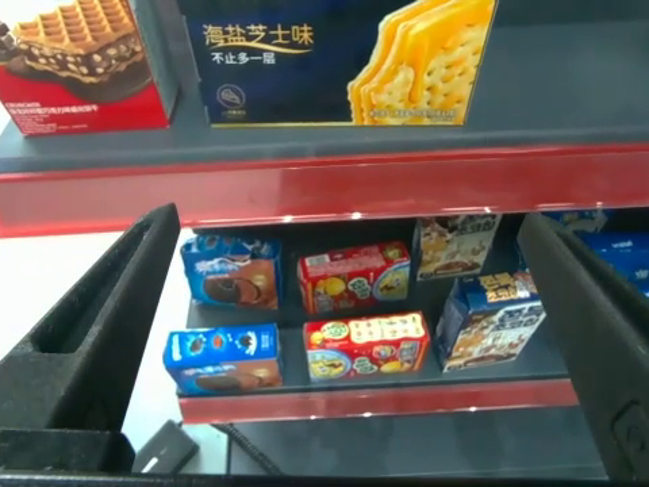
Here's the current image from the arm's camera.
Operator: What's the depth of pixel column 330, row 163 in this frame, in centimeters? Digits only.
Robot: 26.2
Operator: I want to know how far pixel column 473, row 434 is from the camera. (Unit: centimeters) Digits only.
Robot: 84.3
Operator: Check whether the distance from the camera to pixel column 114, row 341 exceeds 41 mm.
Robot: Yes
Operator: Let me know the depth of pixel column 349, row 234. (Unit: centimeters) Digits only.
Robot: 66.1
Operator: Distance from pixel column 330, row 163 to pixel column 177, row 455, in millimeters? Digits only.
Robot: 991
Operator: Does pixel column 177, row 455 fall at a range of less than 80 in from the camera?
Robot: Yes
